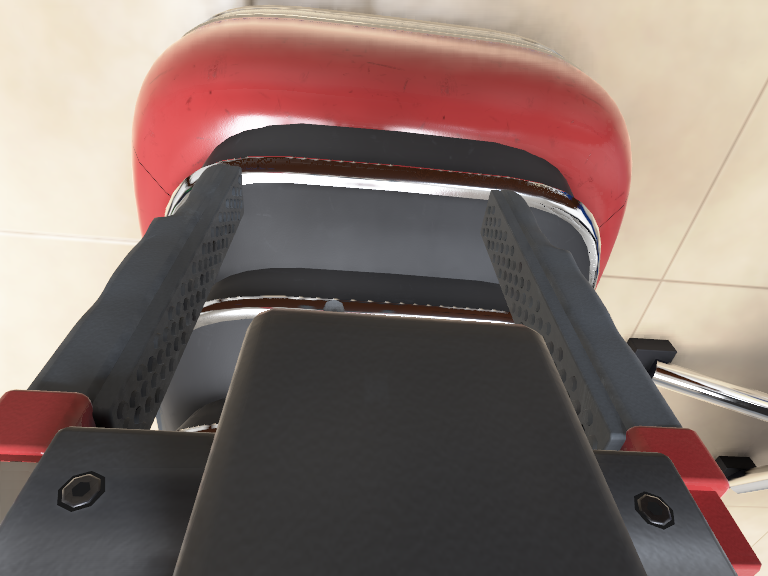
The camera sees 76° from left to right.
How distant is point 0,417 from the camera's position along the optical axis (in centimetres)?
7.0

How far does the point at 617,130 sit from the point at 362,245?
0.747 feet

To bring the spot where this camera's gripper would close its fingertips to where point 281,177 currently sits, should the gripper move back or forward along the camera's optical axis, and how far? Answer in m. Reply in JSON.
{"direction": "forward", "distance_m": 0.181}

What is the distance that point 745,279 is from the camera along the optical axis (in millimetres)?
756

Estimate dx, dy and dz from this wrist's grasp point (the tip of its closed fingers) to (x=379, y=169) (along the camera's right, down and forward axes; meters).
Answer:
(0.003, -0.055, 0.185)

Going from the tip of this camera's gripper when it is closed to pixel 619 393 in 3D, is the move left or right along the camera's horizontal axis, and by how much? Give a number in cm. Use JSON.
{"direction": "right", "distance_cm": 4.9}

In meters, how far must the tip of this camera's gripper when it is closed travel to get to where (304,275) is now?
0.195

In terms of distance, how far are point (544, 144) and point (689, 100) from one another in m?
0.347

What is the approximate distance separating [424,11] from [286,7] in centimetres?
14.7

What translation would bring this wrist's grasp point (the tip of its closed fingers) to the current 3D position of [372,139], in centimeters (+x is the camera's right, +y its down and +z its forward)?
(-0.3, -7.9, 19.6)

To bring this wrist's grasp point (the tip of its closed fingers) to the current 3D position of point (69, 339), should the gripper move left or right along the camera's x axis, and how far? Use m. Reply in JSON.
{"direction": "left", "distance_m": 0.050}

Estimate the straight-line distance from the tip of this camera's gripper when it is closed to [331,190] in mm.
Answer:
193

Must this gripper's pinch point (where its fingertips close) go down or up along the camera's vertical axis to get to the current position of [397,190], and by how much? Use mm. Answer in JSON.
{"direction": "up", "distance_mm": 41}

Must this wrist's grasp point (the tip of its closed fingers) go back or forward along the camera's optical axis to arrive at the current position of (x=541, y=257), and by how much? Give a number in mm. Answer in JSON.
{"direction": "back", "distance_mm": 37}

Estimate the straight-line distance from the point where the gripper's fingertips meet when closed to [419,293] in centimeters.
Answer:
19.4

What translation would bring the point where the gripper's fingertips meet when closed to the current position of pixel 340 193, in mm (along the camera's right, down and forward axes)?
(-25, -38, 187)

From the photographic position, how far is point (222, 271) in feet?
1.181

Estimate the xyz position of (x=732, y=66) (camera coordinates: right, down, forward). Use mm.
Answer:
(404, -257, 573)

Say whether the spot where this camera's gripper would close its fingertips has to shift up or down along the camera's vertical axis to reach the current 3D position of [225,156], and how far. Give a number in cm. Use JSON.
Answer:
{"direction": "up", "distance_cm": 6.5}

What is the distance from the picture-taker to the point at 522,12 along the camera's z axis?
0.533 meters
